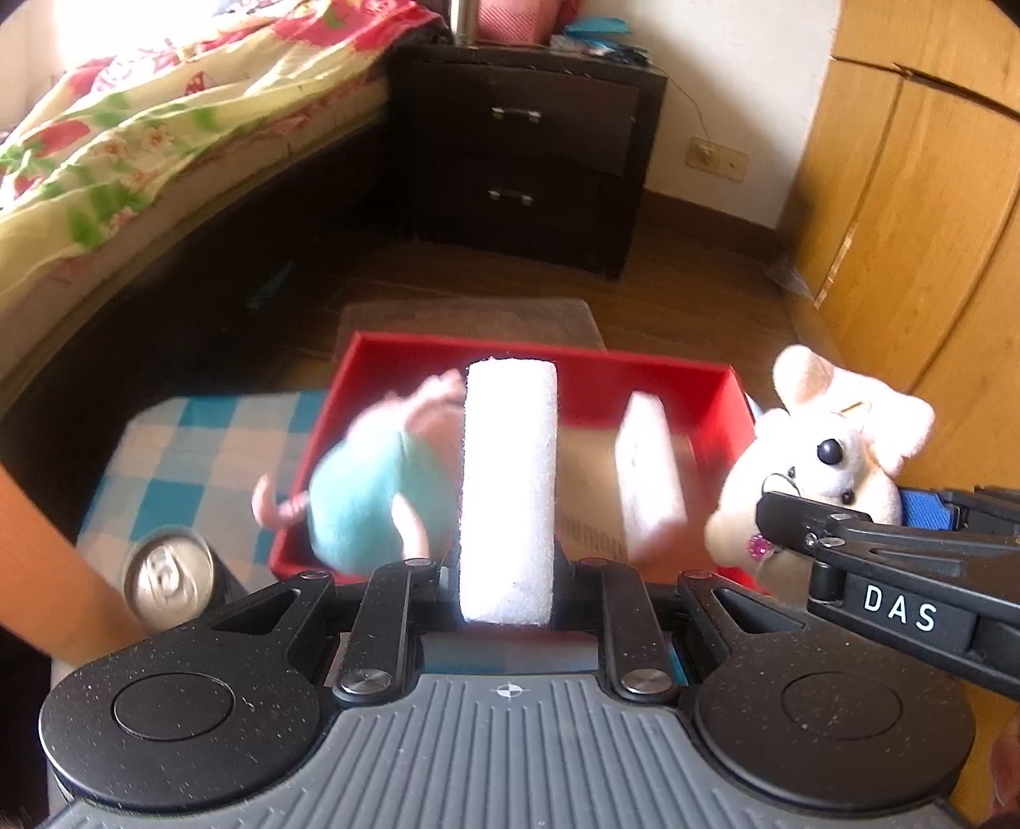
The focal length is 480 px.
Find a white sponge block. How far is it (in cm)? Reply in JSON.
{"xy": [508, 507], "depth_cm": 9.2}
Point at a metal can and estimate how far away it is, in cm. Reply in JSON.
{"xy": [175, 579], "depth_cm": 16.8}
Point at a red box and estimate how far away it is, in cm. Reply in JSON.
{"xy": [702, 398], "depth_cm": 34.5}
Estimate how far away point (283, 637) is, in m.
0.067
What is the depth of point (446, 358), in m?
0.327
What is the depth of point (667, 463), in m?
0.272
